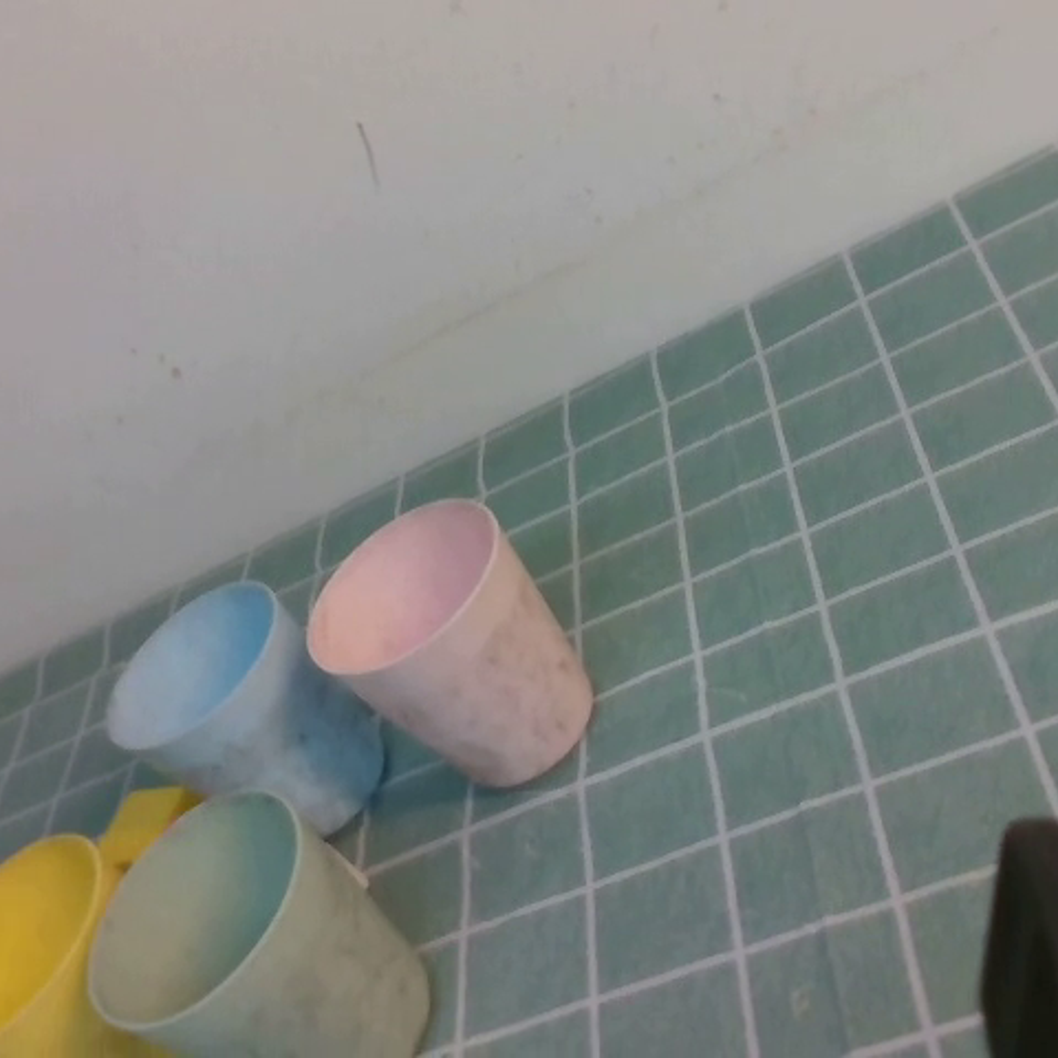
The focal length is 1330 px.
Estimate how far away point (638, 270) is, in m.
0.579
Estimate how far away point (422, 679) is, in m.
0.412
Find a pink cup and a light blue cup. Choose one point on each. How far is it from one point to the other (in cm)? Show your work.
Pink cup: at (419, 605), depth ≈ 47.3 cm
Light blue cup: at (223, 704), depth ≈ 44.4 cm
Gap across the image ≈ 7.0 cm
Depth gap = 47.3 - 44.4 = 2.9 cm
Total distance = √(gap across the image² + depth gap²) = √(7.0² + 2.9²) = 7.6 cm
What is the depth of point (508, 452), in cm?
60.0
